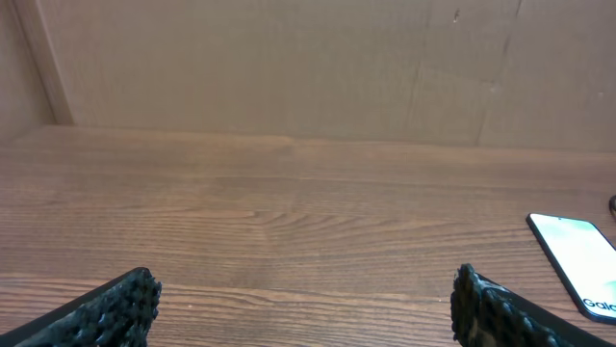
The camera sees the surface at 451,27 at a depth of 20.8 in.
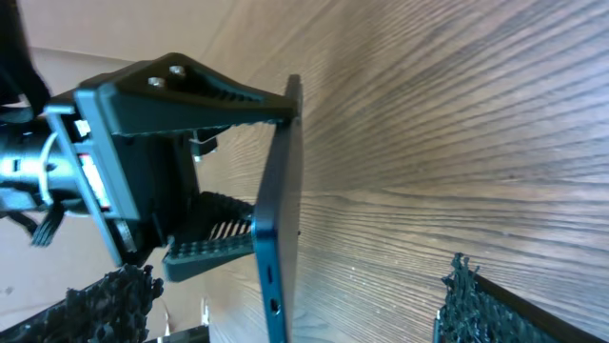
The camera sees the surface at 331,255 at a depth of 14.5 in.
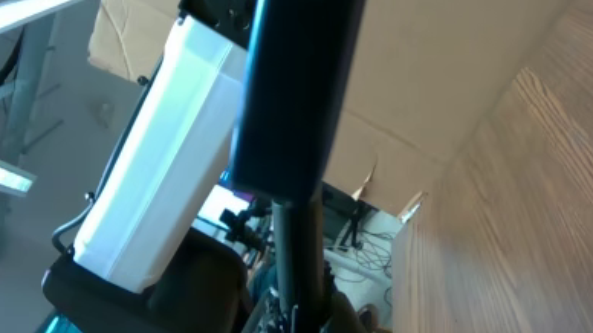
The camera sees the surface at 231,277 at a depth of 14.7 in.
